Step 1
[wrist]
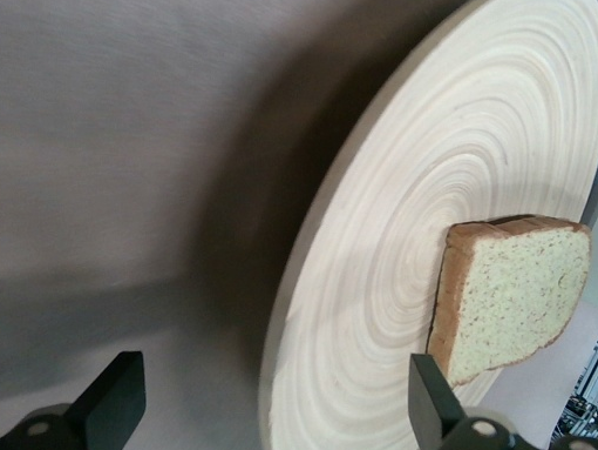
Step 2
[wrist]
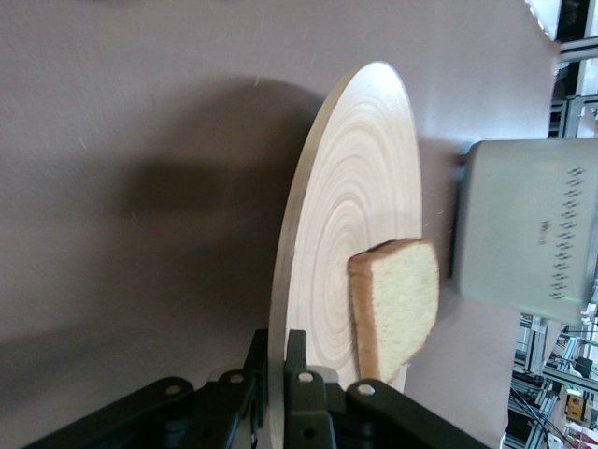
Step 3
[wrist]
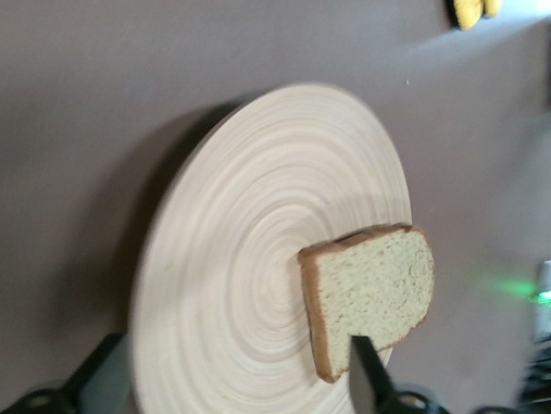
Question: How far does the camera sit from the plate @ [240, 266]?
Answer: roughly 303 millimetres

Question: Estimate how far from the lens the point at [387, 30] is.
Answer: roughly 444 millimetres

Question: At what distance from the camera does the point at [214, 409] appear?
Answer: roughly 285 millimetres

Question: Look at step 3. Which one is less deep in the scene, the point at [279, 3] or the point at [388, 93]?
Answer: the point at [279, 3]

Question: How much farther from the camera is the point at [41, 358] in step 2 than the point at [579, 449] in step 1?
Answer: 73 millimetres

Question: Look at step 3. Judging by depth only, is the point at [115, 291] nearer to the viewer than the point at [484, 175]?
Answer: yep

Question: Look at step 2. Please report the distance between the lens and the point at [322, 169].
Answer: roughly 207 millimetres

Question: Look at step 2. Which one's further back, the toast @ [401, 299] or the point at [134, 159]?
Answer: the toast @ [401, 299]

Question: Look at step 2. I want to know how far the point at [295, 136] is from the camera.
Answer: roughly 276 millimetres

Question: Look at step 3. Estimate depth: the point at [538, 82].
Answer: roughly 914 millimetres

